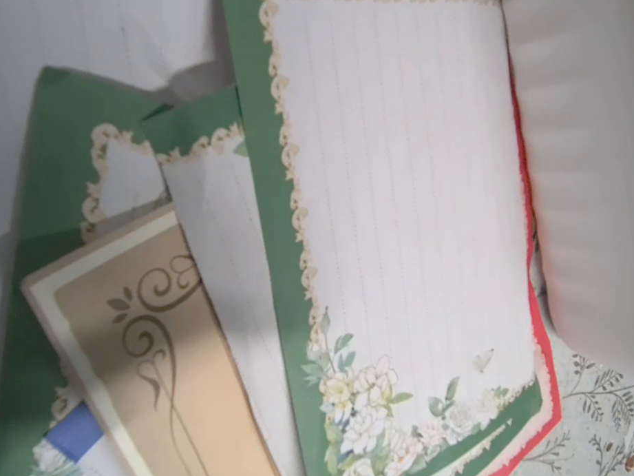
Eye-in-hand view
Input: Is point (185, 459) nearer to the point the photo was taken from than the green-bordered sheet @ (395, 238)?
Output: Yes.
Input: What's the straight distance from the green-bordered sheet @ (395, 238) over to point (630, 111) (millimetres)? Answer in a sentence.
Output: The real-world distance between the green-bordered sheet @ (395, 238) and point (630, 111) is approximately 80 millimetres.
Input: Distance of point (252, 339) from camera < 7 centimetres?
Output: No.
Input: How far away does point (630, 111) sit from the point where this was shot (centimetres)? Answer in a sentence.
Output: The distance between the lens and point (630, 111) is 14.7 centimetres.
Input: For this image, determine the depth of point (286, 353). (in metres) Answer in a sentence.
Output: In camera coordinates, point (286, 353) has a depth of 0.132 metres.
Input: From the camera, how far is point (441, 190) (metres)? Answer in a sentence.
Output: Along the camera's viewing axis, point (441, 190) is 0.159 metres out.
